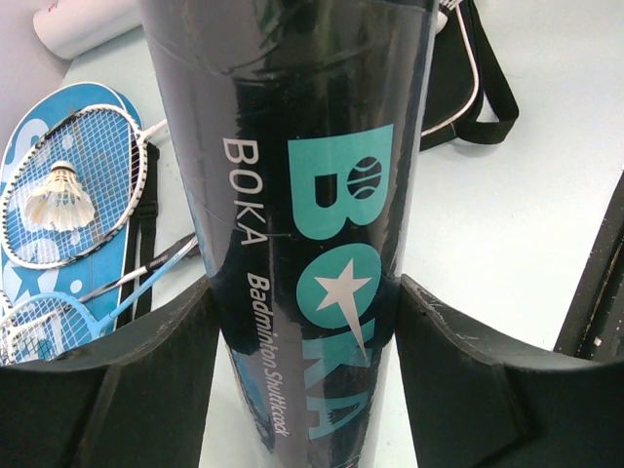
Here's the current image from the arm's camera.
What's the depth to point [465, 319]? 9.8 cm
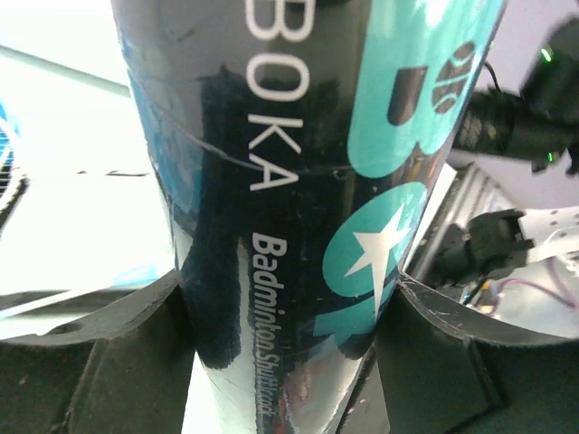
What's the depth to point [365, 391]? 45.1 cm
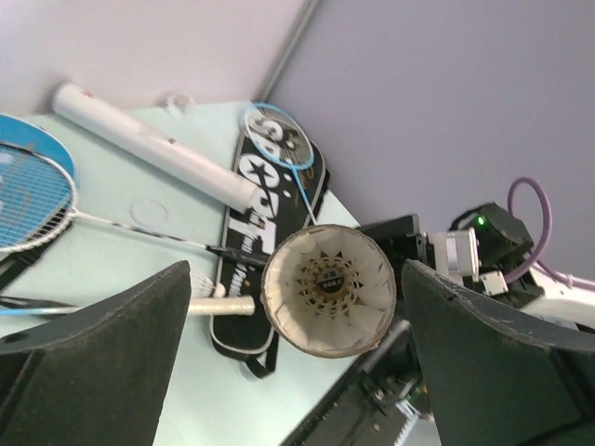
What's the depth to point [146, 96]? 80.6 cm
